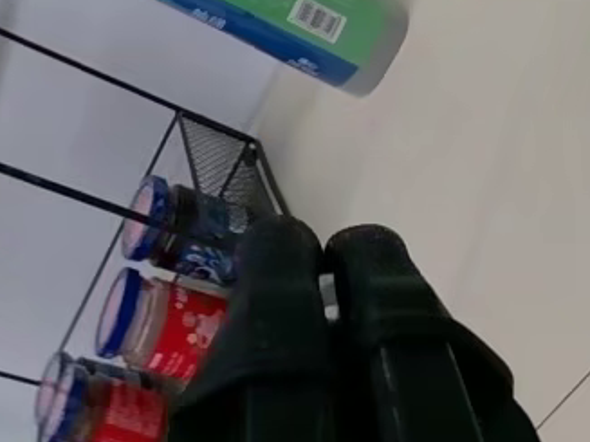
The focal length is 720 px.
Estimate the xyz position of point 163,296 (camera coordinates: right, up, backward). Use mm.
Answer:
(-79, -46, -425)

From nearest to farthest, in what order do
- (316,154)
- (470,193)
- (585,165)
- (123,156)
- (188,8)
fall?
(585,165) < (470,193) < (188,8) < (316,154) < (123,156)

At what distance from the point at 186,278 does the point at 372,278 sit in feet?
1.285

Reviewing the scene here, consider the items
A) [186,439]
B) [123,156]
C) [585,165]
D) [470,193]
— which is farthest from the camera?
[123,156]

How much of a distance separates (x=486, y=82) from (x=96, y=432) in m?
0.328

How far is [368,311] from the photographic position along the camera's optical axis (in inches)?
2.90

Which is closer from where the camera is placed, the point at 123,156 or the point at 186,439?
the point at 186,439

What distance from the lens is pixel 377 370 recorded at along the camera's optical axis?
0.067m

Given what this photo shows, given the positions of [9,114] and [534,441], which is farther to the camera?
[9,114]

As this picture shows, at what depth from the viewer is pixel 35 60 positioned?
1.673 feet

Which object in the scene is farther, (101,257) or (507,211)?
(101,257)

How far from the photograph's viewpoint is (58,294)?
624 mm

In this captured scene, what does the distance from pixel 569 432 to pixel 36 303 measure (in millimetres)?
510

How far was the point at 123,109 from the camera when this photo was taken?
1.774 ft

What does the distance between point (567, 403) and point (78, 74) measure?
41.7 cm

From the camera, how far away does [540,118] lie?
0.282 metres

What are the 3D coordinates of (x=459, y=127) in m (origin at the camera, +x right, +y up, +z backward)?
(0.074, 0.042, -0.326)

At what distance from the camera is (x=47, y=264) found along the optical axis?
605 millimetres

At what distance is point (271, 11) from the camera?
0.371m

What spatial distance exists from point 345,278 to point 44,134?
1.650 ft

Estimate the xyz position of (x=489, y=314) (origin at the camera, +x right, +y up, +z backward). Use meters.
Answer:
(0.072, -0.035, -0.270)

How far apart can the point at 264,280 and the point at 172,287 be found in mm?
362

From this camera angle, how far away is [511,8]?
321mm
